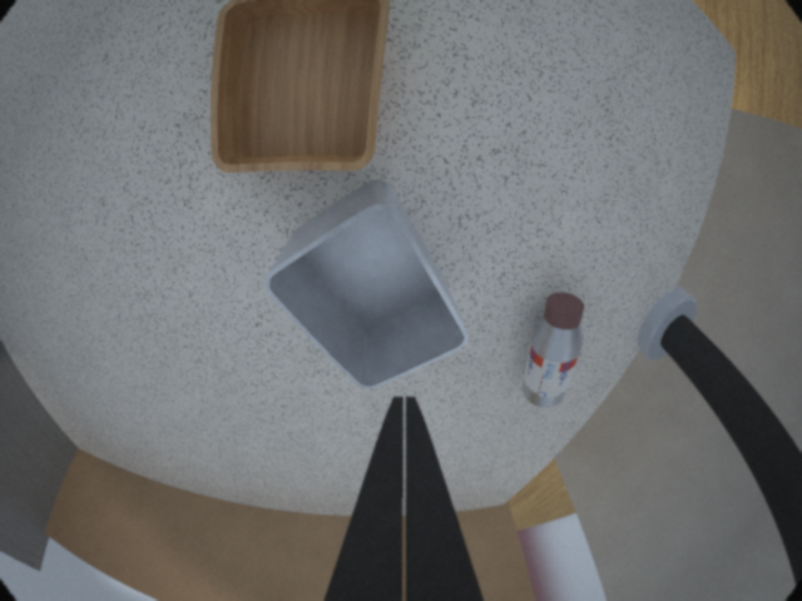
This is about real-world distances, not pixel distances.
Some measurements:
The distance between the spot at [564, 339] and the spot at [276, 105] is 24.0 cm.
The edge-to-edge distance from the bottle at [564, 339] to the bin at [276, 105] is 15.5 cm.
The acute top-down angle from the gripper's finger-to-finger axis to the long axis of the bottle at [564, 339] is 83 degrees.
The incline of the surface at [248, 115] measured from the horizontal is 0 degrees.
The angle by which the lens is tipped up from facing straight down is 33 degrees.
